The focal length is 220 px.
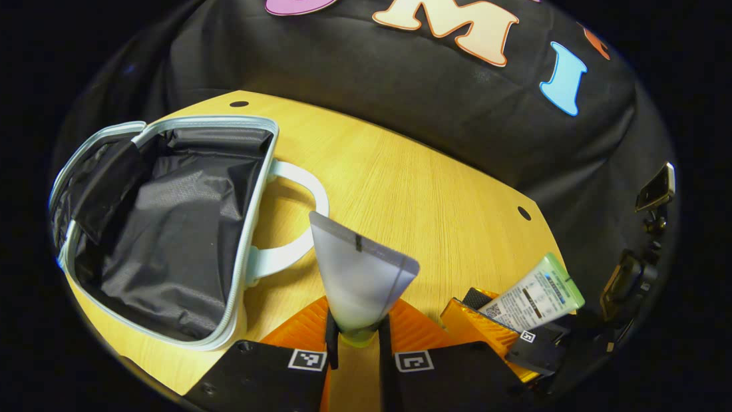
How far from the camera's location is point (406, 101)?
47.2cm

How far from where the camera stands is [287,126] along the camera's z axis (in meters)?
0.432

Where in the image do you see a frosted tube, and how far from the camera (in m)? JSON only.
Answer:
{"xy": [361, 275], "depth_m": 0.073}

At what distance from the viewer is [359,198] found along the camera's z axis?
1.074ft

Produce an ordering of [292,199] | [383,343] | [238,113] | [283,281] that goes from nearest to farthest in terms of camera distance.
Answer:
1. [383,343]
2. [283,281]
3. [292,199]
4. [238,113]

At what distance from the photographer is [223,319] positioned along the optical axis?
9.9 cm

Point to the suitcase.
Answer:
(164,225)

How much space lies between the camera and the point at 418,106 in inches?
18.63

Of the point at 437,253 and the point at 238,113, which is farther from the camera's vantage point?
the point at 238,113

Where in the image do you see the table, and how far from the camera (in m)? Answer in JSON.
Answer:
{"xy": [416, 192], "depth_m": 0.387}

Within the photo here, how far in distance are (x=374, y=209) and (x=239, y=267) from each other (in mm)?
222

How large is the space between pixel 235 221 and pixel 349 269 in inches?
7.63

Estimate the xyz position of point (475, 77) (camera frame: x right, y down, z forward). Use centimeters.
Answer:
(26.0, -34.6, 36.7)

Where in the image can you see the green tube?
(533, 295)

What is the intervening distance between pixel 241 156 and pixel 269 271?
22.7 cm

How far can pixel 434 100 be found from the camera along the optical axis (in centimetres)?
44.5

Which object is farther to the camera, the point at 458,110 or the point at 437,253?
the point at 458,110

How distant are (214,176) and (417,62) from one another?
19.15 inches

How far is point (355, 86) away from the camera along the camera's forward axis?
47.6 centimetres

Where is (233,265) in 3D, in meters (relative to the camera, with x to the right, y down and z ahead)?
(-0.128, 0.065, 0.171)

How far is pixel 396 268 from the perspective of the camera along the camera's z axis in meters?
0.068
